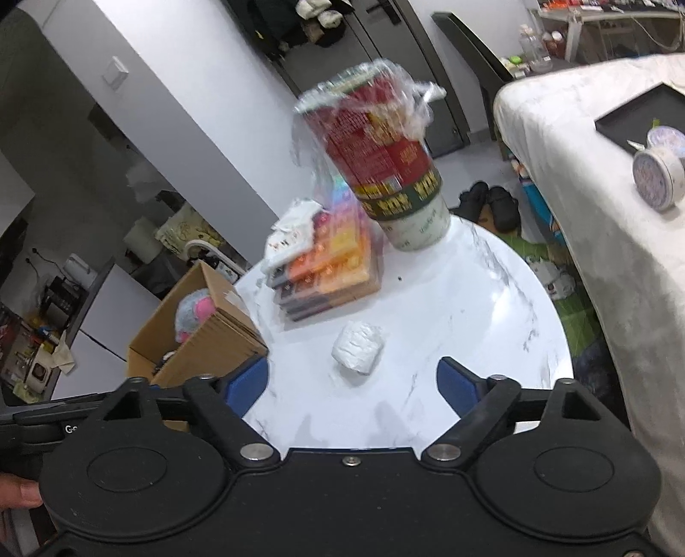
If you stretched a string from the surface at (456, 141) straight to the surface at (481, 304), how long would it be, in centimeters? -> Estimated: 173.6 centimeters.
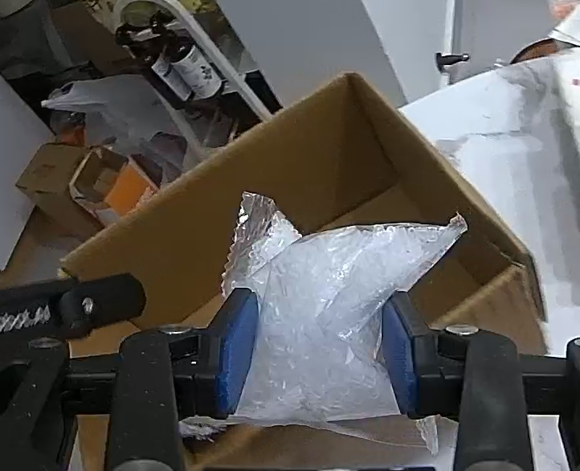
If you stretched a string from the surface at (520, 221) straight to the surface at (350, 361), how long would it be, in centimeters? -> Estimated: 23.6 centimeters.
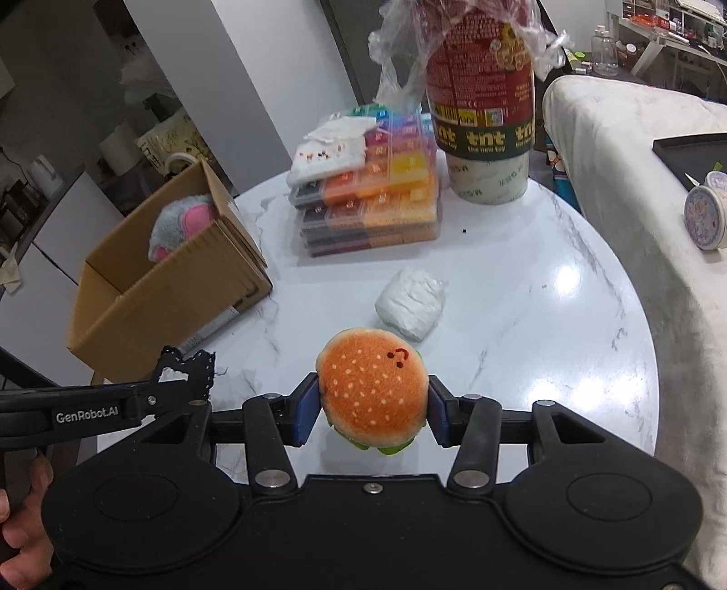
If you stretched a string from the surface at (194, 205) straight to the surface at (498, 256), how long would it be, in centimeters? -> Estimated: 29.2 centimeters.
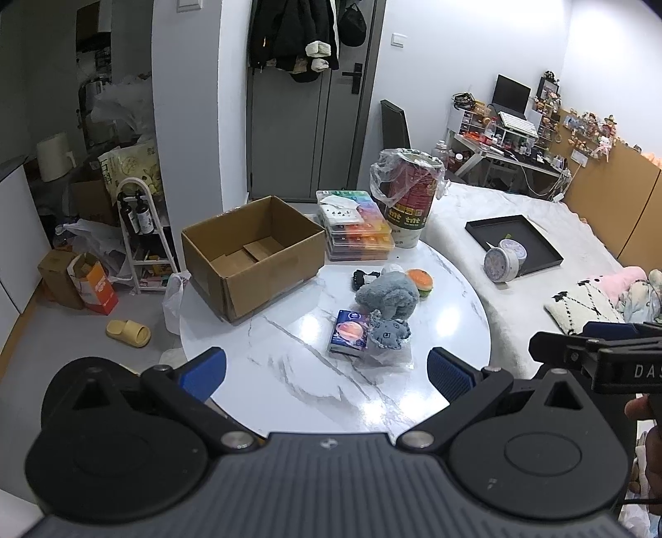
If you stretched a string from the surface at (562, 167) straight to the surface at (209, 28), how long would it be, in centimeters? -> Estimated: 238.2 centimeters.
